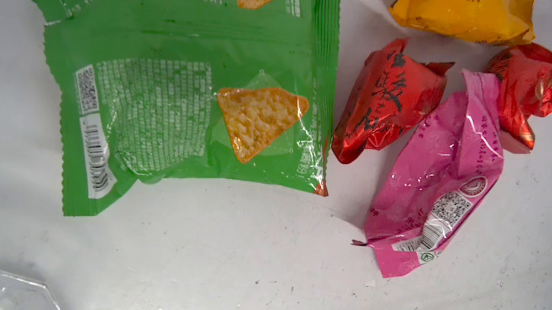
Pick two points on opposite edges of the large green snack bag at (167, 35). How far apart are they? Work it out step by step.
Physical size ~ 13.3 cm
Edges: (45, 46), (338, 20)
Apparent size = sqrt((338 - 45)**2 + (46 - 20)**2) = 294 px
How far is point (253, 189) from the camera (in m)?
0.213
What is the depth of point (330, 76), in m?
0.195
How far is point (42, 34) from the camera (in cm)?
16.4
